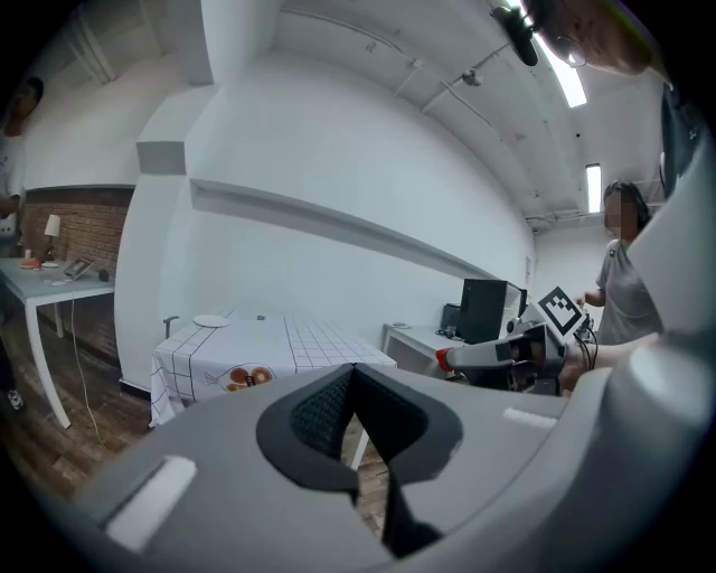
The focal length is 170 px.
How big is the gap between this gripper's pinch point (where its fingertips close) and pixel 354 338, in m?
0.794

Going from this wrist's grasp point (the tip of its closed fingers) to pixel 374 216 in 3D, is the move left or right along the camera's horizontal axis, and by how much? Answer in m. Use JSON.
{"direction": "right", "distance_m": 0.118}

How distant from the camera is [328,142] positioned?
0.954 m

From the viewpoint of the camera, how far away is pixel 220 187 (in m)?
0.780

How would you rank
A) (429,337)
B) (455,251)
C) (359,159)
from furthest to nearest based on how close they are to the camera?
(455,251) > (429,337) > (359,159)

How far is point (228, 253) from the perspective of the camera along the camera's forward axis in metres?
0.909

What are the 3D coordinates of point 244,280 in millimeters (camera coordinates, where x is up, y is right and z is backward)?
(26, -711, -962)

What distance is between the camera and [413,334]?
124.7cm

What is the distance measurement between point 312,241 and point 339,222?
243 mm

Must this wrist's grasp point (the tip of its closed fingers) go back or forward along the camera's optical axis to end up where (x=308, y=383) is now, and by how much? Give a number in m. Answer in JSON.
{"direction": "back", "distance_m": 0.034}

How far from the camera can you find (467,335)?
46.04 inches

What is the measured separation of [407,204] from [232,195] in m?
1.266

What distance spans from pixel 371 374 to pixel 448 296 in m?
1.870

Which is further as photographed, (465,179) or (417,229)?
(465,179)

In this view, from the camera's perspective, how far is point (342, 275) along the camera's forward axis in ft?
3.984

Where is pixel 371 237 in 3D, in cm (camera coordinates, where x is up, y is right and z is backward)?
(36.3, 12.3, -128.2)

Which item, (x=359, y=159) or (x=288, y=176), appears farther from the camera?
(x=359, y=159)

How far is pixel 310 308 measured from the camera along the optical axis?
44.87 inches

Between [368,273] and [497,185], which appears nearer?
[368,273]

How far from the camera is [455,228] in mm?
1488

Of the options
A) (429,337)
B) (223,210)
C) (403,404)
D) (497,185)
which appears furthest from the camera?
(497,185)

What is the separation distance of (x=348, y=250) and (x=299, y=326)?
641mm

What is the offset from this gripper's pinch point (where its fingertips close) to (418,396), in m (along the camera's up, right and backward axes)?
(0.005, 0.019, 0.048)

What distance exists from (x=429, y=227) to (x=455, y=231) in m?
0.397

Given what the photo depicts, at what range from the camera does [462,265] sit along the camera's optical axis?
175.0cm

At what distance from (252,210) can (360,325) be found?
3.685 ft

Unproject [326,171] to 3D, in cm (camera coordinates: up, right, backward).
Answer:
(73.0, -19.4, -96.7)
